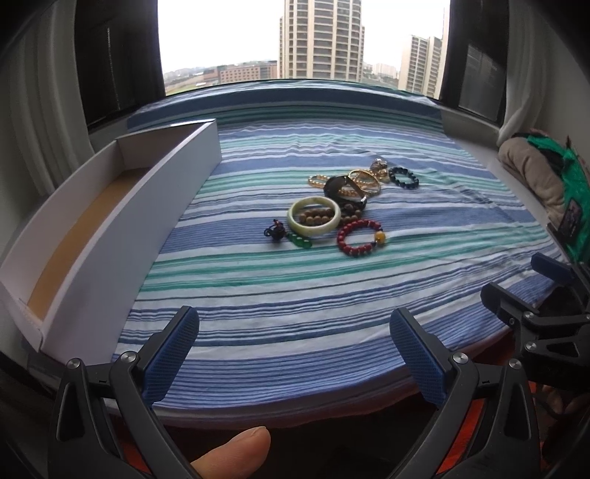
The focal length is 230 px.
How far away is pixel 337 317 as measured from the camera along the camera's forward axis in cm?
22.0

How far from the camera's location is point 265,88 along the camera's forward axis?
58.6 cm

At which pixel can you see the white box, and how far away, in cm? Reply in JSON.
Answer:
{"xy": [111, 228], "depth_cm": 17.8}

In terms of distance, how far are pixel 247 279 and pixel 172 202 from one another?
0.165 meters

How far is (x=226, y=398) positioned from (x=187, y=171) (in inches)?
12.54

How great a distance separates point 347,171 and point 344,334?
320 mm

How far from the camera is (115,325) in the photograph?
18.4cm

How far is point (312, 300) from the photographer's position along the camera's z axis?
0.235m

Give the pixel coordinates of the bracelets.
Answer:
[332, 217]

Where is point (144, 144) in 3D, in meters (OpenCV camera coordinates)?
(-0.339, -0.227, 0.402)

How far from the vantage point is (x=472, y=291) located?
231 millimetres

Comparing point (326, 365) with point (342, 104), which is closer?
point (326, 365)

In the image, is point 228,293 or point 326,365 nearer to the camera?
point 326,365

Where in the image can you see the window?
[258, 37]

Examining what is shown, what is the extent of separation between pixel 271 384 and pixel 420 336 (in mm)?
146

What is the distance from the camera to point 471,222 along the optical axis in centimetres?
32.8

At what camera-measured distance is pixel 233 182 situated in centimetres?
38.9

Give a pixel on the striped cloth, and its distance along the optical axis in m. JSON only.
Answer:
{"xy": [295, 295], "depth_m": 0.239}

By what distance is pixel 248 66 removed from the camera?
2.221 feet

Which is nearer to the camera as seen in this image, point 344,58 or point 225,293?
point 225,293

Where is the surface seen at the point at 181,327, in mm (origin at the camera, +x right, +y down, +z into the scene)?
(-49, 36, 87)
